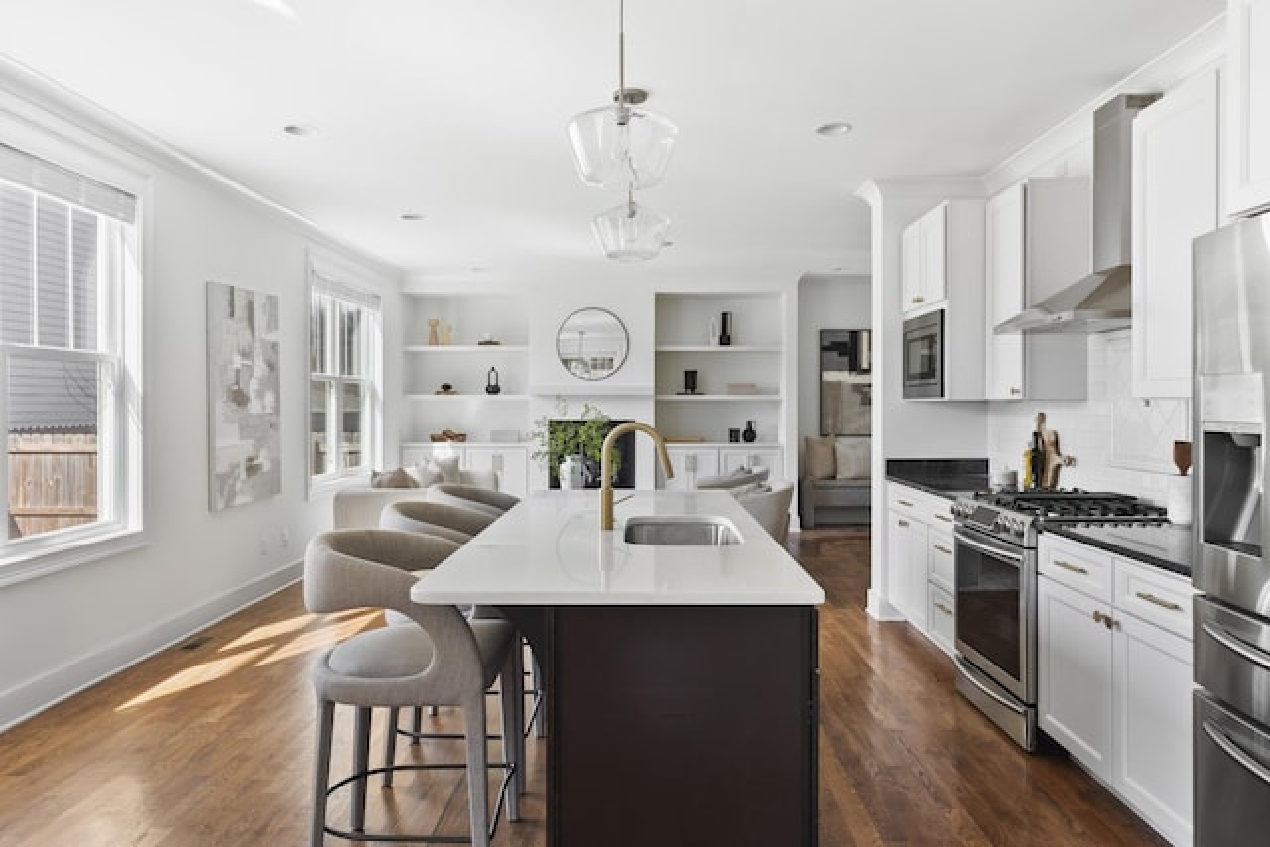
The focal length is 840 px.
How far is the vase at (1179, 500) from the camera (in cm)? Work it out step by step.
Opposite edges: (1179, 475), (1179, 525)
True size ~ 16.9 cm
Apparent size = 525 - 475 = 50 px
Distance from the camera = focal length * true size / apparent size = 840 * 16.9 / 50 = 283.9 cm
